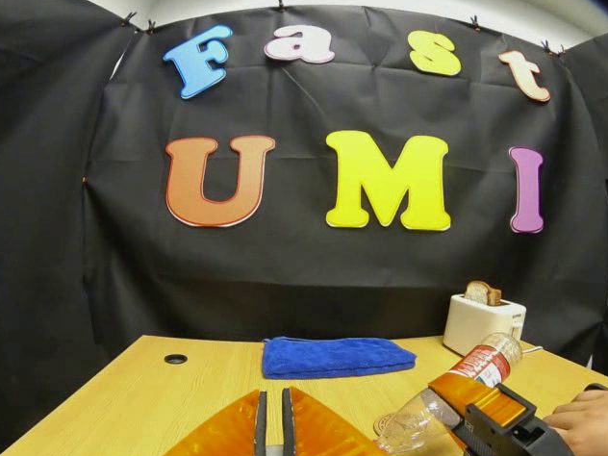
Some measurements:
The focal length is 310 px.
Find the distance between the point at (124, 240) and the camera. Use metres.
Around 0.734m.
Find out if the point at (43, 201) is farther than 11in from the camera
Yes.
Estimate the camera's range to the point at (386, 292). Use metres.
Around 0.739m.
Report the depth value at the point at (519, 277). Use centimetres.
Around 74.7cm.
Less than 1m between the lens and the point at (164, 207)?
Yes.
